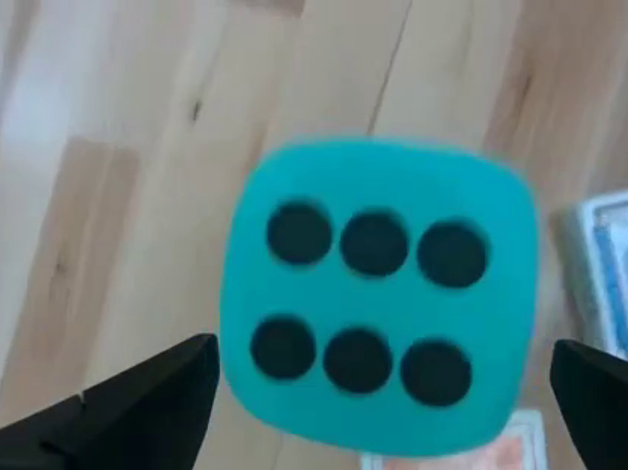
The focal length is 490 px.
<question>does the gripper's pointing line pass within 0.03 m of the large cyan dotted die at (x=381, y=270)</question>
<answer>yes</answer>
